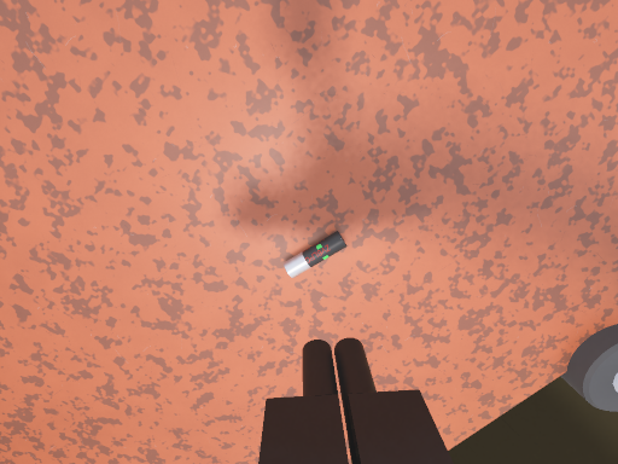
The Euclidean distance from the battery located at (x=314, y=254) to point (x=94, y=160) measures 17 cm.
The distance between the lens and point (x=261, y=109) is 20 cm.
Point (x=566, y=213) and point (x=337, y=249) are 19 cm apart.
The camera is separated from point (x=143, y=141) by 20 cm.
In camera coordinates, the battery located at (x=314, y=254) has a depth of 22 cm.
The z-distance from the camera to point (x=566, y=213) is 23 cm.
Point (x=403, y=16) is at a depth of 18 cm.
